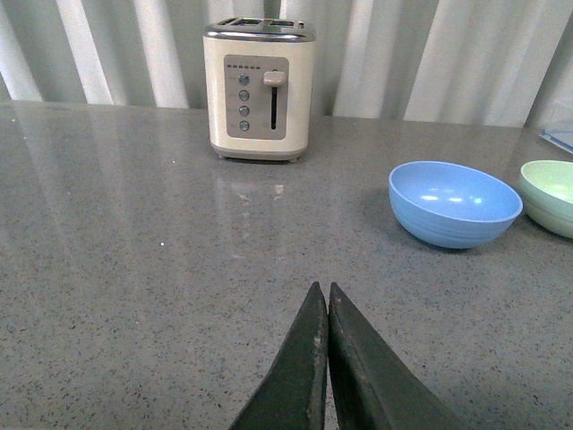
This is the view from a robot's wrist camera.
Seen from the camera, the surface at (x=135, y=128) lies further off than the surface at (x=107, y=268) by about 0.347 m.
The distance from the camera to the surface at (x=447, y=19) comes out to 0.668 m.
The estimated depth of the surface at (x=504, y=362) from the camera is 0.263 m.
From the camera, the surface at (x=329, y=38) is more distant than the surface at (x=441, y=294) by 0.397 m.
